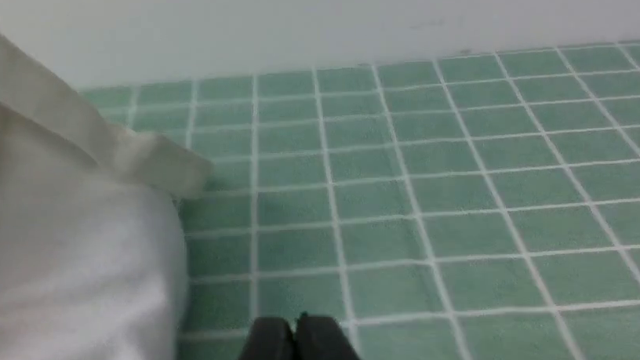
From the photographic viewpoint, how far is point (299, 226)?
41.1 centimetres

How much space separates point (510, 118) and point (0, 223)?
1.137 feet

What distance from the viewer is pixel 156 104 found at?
1.703 ft

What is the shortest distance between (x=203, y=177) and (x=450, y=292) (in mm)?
151

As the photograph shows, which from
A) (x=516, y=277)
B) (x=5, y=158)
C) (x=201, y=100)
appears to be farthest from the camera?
(x=201, y=100)

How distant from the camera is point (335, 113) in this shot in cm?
51.0

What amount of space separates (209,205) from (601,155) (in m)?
0.249

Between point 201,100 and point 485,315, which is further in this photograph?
point 201,100

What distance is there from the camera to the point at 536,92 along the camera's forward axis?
0.532 m

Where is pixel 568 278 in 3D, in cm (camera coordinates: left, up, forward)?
(-12.6, -5.1, 37.8)

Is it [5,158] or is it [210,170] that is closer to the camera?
[5,158]

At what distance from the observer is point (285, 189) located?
1.443 ft

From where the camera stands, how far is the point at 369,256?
1.283 ft

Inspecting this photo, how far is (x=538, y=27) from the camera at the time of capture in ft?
1.890

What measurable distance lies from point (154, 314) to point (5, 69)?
11.3 cm

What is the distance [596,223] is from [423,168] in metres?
0.103

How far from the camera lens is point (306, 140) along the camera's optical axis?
48.3cm

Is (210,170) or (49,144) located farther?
(210,170)

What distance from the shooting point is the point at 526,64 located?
0.568 meters

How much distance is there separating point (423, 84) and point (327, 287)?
0.741ft

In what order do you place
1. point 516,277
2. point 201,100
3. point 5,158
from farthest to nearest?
point 201,100
point 516,277
point 5,158

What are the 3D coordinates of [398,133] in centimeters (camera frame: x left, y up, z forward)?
(-5.3, 3.1, 49.0)

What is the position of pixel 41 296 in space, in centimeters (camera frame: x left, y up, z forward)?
(11.2, -4.7, 27.8)
